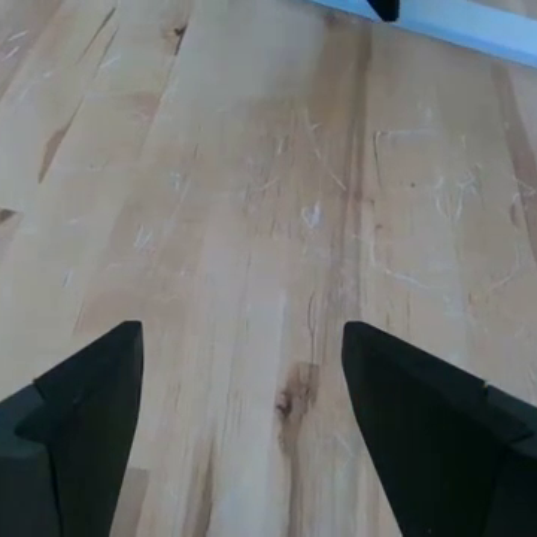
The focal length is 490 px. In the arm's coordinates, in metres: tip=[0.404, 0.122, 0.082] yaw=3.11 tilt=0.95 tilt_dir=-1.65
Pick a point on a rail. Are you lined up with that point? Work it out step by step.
Rail: pixel (491, 32)
Going straight down, the gripper lands at: (213, 451)
Gap right in the picture ~ 0.211 m
Gap up in the picture ~ 0.307 m
Picture right, in the arm's axes = (cos(yaw), sin(yaw)) = (cos(3.11), sin(3.11)) = (-1.000, 0.032)
Picture up, in the arm's axes = (-sin(yaw), cos(yaw)) = (-0.032, -1.000)
Move = gap right * picture right + gap up * picture up = 0.211 * (-1.000, 0.032) + 0.307 * (-0.032, -1.000) = (-0.221, -0.300) m
Target = tip + move = (0.404, 0.122) + (-0.221, -0.300) = (0.183, -0.178) m
Length of the move = sqrt((-0.221)**2 + (-0.300)**2) = 0.373 m
Lined up (within 0.02 m)? 0.373 >= 0.02, so no
